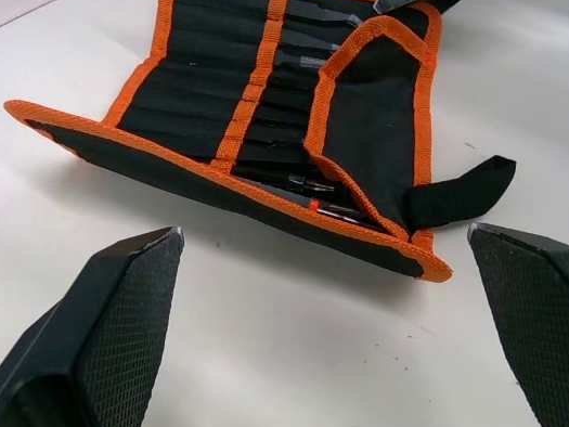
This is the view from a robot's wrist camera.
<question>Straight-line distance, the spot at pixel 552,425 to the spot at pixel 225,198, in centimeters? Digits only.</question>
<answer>11.7</answer>
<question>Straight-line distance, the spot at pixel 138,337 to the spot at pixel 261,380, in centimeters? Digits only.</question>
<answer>8.7</answer>
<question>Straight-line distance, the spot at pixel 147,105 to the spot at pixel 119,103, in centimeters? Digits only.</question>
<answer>1.6</answer>
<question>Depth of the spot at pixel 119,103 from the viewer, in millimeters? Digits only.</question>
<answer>225</answer>
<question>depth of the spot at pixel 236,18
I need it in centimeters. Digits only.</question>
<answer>24.6</answer>
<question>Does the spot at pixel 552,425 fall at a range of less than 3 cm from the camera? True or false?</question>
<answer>False.</answer>
